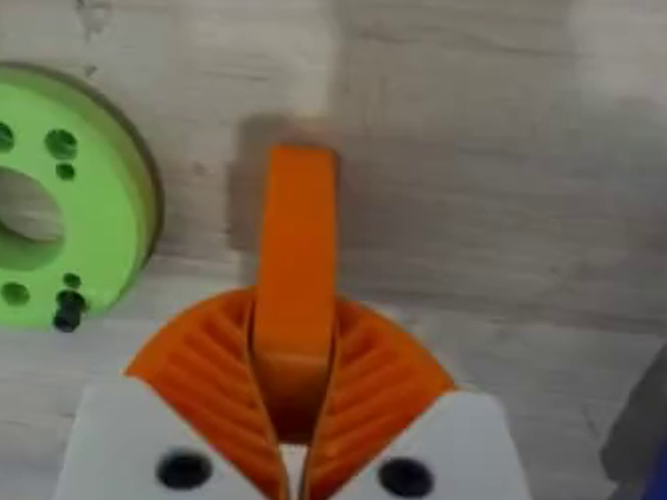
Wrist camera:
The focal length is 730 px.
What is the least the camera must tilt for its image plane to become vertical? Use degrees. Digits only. 60
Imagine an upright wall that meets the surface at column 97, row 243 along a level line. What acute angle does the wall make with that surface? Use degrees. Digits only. 89
